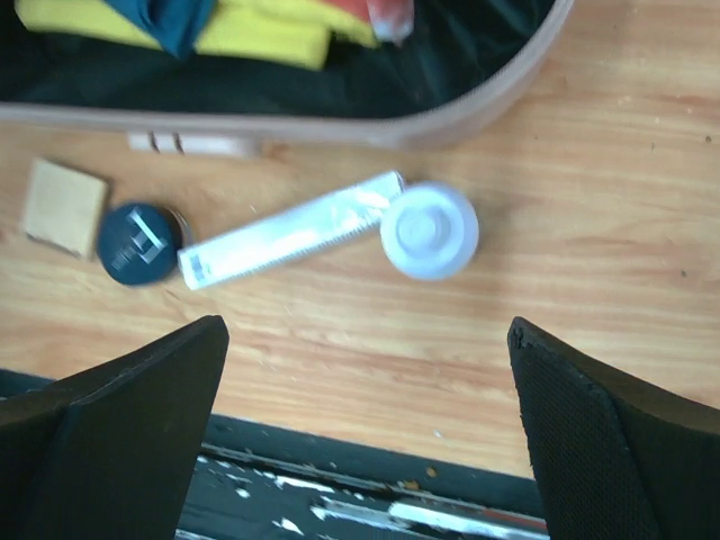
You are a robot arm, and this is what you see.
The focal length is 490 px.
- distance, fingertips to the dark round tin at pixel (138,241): 26.6 centimetres.
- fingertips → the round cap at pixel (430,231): 6.3 centimetres.
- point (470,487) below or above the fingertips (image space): Below.
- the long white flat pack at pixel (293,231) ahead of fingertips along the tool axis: 14.2 centimetres.
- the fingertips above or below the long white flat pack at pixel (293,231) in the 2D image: Below.
